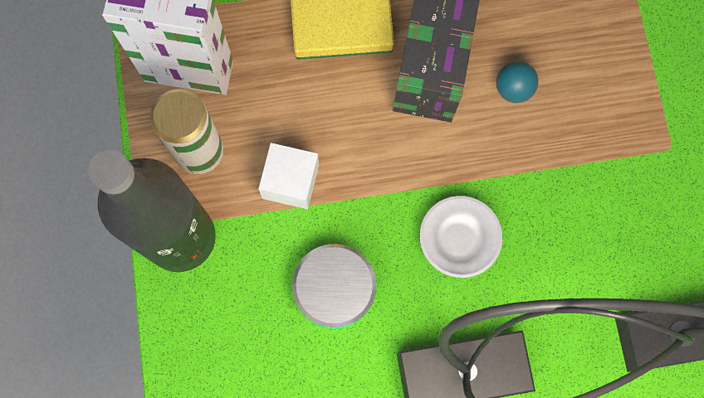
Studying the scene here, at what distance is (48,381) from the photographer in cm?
186.1

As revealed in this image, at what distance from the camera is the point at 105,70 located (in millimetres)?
1997

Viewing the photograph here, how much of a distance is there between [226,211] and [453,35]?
300 millimetres

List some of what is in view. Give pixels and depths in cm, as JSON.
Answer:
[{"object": "can", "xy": [334, 286], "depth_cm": 92.4}, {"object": "ball", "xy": [517, 81], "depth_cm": 96.1}]

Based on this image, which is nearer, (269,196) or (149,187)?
(149,187)

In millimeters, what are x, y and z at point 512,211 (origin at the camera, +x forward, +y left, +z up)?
(978, -171, -13)

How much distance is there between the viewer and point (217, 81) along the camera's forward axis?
0.957 metres

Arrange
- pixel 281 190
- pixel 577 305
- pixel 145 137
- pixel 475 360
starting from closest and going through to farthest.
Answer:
pixel 577 305, pixel 475 360, pixel 281 190, pixel 145 137

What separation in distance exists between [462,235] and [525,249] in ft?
0.228

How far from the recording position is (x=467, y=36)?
36.19 inches

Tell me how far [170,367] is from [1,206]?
3.762ft

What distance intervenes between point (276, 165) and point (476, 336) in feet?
0.890

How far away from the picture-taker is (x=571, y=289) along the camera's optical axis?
96.2 cm

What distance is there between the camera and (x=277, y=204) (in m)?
0.976

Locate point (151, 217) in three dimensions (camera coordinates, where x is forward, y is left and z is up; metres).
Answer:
(0.753, 0.164, -0.015)

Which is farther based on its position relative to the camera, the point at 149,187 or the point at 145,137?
the point at 145,137

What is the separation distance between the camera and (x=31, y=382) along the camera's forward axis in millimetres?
1860

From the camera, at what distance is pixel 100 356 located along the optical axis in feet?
6.143
